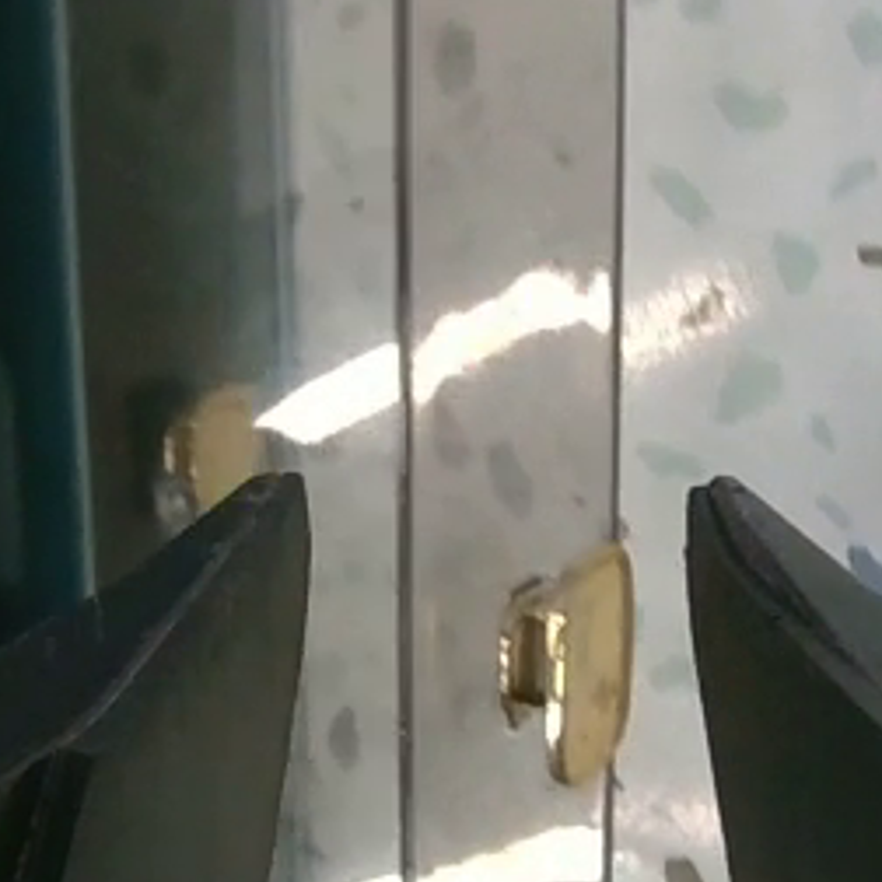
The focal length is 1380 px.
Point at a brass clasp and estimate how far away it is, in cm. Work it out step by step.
Pixel: (568, 666)
Edge pixels: (565, 568), (565, 785)
Span in the image = 785 - 568 = 217 px
Real span ≈ 3.5 cm
Depth = focal length * real span / span in the image = 1380 * 3.5 / 217 = 22.3 cm
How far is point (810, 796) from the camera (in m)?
0.088
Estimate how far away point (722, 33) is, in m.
0.325
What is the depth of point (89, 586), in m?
0.341
